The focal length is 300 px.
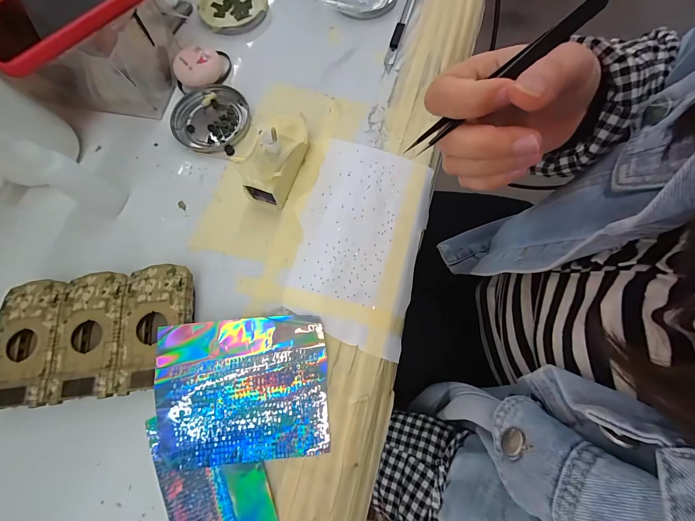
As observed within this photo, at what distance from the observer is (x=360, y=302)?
258 millimetres

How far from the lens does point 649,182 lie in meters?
0.186

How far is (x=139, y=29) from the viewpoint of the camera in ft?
0.921

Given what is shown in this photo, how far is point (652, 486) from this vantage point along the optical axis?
0.424ft

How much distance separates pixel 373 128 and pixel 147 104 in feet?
0.775

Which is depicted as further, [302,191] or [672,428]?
[302,191]

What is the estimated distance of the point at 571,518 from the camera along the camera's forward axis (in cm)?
14.0

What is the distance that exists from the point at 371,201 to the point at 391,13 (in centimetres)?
24.7

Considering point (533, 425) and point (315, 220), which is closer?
point (533, 425)

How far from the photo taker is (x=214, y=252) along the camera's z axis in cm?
27.8

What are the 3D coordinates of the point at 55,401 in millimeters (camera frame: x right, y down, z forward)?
(-214, 103, 223)

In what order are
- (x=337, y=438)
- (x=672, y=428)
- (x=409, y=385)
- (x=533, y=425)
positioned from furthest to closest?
(x=409, y=385) → (x=337, y=438) → (x=533, y=425) → (x=672, y=428)

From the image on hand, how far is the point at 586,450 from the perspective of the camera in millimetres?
153

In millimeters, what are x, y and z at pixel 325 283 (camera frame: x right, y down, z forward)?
(-19, 20, 266)

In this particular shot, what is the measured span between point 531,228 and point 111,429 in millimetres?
394

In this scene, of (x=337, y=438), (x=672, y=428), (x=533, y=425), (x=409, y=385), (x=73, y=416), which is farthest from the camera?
(x=409, y=385)

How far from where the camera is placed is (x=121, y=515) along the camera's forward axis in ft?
0.727

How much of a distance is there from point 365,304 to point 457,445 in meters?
0.168

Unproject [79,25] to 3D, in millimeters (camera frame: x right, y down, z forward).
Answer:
(-223, -195, 253)

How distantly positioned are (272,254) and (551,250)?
228 mm

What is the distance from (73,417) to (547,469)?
348mm

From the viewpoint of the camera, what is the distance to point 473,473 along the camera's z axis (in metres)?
0.251

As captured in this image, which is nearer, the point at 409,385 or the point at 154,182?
the point at 154,182
